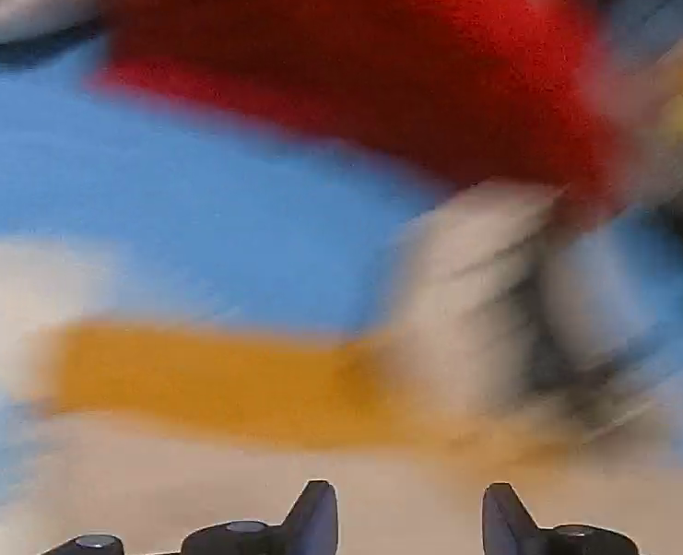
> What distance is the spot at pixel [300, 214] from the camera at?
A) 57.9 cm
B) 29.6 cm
A) 57.9 cm
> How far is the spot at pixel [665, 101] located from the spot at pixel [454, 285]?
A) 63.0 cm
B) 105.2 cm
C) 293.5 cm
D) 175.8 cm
B) 105.2 cm
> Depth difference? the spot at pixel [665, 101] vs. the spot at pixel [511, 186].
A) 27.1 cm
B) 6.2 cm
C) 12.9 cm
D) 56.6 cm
D) 56.6 cm
